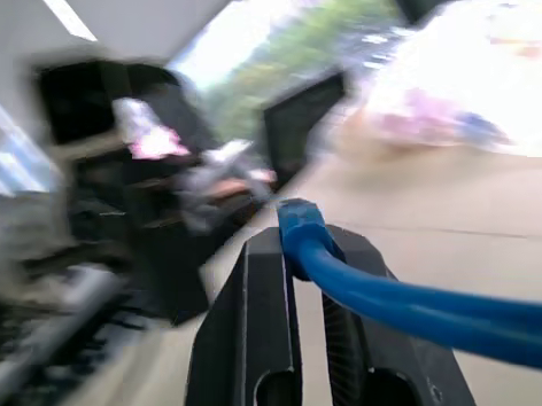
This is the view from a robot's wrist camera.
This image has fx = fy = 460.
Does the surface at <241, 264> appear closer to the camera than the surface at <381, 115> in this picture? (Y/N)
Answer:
Y
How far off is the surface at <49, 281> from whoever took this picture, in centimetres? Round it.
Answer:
27 centimetres
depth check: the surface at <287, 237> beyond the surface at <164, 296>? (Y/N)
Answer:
N
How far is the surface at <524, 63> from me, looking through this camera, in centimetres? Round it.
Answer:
45 centimetres
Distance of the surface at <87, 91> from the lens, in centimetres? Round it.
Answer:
21 centimetres
